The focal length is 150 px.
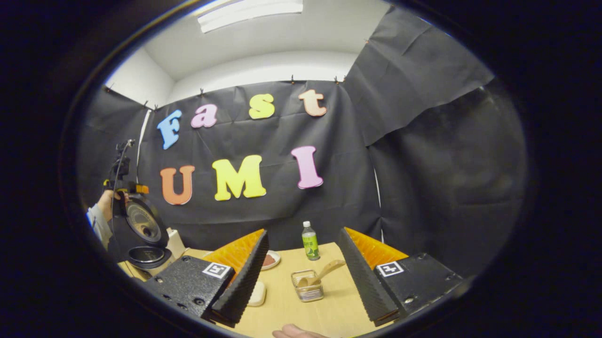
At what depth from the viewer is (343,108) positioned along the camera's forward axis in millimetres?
1018

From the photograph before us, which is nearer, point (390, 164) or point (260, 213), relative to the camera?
point (390, 164)

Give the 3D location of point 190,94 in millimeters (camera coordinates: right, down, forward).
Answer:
(-972, -784, 880)

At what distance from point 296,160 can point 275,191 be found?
0.256 metres

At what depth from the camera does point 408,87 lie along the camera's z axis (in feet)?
1.519

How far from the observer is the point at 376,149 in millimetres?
881

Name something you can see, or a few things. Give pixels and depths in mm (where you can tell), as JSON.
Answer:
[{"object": "wooden spoon", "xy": [327, 271]}, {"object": "small chopstick holder", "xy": [308, 291]}, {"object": "black rice cooker", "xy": [146, 256]}, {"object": "green bottle", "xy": [309, 241], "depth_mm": 572}]

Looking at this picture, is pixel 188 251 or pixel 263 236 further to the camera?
pixel 188 251

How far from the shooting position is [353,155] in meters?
0.958

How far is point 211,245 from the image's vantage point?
2.495 feet

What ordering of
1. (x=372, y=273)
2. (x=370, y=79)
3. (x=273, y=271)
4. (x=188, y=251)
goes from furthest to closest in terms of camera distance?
(x=370, y=79) > (x=188, y=251) > (x=273, y=271) > (x=372, y=273)

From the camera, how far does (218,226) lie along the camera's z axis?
807 millimetres

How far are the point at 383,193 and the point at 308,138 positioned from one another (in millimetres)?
645

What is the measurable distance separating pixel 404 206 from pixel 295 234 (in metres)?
0.695

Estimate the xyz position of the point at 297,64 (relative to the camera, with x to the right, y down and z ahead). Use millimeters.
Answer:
(-35, -1443, 1322)

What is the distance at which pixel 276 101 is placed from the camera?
1014 mm

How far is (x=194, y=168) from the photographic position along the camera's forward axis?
84.5 centimetres

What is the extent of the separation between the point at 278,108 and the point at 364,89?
64.2cm
